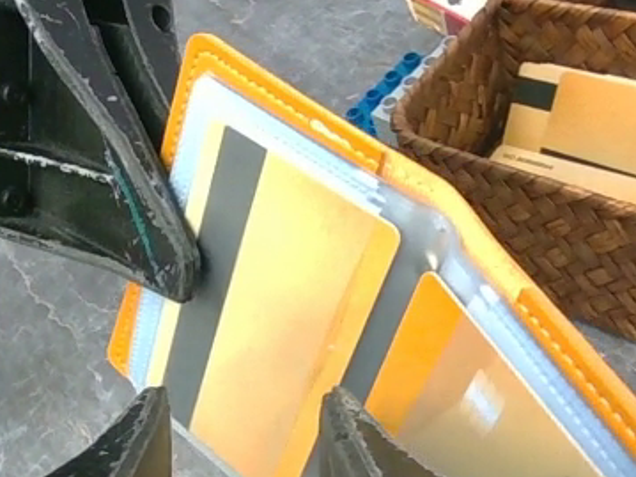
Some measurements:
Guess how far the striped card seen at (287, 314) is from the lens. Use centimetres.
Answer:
17.3
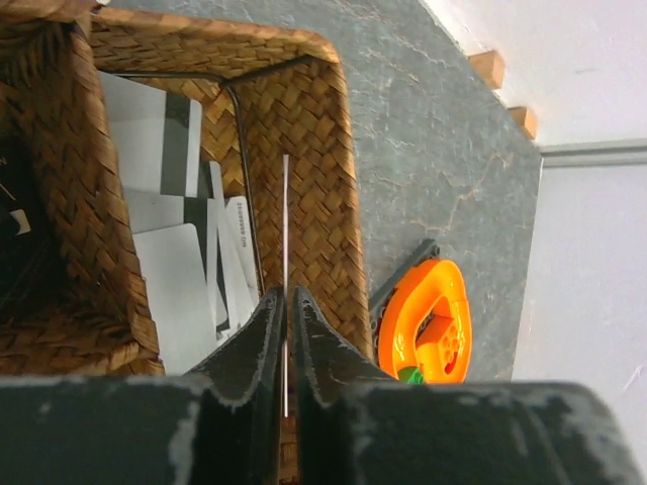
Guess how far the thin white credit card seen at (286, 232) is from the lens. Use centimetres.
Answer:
22.5
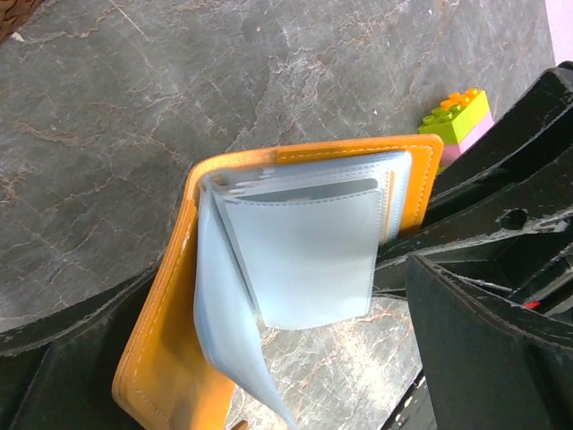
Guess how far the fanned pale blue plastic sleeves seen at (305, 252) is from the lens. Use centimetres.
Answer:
14.6
